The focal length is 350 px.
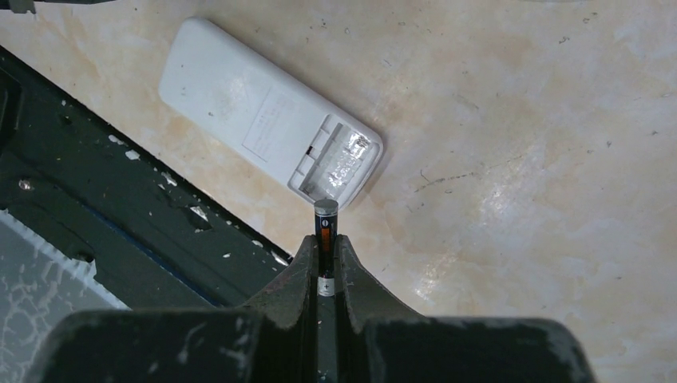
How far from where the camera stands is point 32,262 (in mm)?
284

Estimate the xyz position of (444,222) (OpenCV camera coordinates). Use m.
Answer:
(0.060, 0.016, 0.196)

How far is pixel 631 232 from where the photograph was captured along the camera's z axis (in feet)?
0.569

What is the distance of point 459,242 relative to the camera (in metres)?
0.197

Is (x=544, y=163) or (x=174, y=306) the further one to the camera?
(x=174, y=306)

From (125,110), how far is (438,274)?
0.757 feet

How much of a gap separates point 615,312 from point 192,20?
28.5 centimetres

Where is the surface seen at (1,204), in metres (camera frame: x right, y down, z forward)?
(-0.272, 0.009, 0.276)

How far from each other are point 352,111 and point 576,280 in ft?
0.505

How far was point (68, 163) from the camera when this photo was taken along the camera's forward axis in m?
0.253

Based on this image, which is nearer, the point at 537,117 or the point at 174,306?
the point at 537,117

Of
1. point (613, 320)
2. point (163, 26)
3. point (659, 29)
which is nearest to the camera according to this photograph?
point (659, 29)

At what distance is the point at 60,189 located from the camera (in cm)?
25.7

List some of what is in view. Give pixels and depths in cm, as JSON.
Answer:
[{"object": "dark battery", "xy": [325, 231], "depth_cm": 13.8}]

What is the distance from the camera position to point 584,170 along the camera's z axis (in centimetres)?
17.2

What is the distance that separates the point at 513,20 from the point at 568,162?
0.246 feet

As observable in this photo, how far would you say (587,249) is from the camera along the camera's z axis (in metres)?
0.181

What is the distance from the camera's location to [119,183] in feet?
0.809
